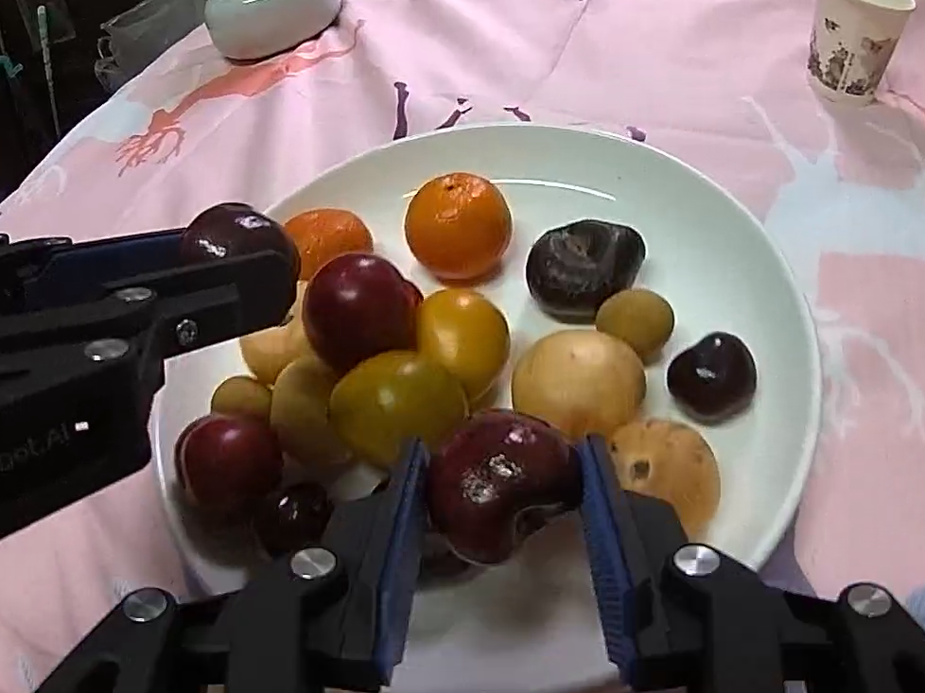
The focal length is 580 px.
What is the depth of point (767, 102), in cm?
33.5
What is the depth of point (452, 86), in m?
0.384
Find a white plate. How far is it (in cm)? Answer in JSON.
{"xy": [516, 632], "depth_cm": 16.0}
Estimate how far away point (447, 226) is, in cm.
23.8
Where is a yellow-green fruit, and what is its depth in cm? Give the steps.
Pixel: (396, 398)
Edge pixels: (350, 446), (441, 366)
Size in the image = sqrt((441 - 350)**2 + (446 - 366)**2) = 121 px
Real size ~ 3.7 cm
Depth = focal length * real size / size in the image = 580 * 3.7 / 121 = 17.7 cm
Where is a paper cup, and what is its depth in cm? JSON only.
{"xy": [863, 9], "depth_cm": 27.1}
